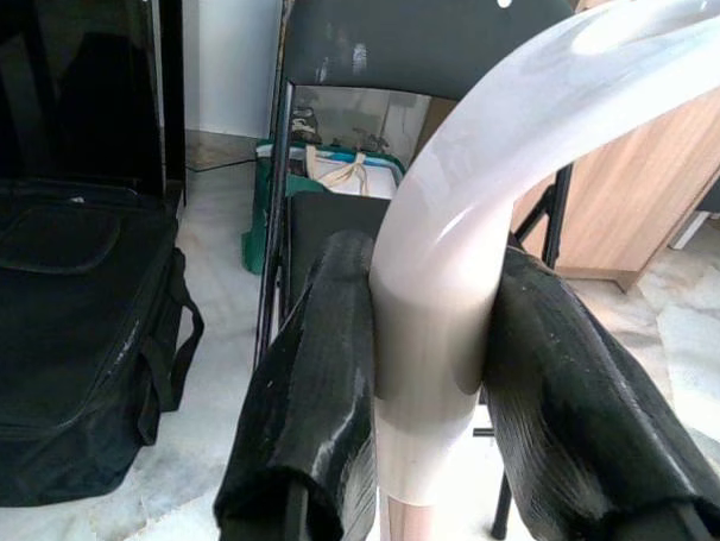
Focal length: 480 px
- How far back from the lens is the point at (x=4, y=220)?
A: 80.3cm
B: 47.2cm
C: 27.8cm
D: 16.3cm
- A
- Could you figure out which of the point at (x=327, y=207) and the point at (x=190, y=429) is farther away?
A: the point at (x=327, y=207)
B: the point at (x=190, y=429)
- B
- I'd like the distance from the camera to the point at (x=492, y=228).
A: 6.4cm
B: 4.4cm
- A
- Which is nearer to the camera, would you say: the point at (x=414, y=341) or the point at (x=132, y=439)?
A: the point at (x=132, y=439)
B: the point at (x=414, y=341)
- B
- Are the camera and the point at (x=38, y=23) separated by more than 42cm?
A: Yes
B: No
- A
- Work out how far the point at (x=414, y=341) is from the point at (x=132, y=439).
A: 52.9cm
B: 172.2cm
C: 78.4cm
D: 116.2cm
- C
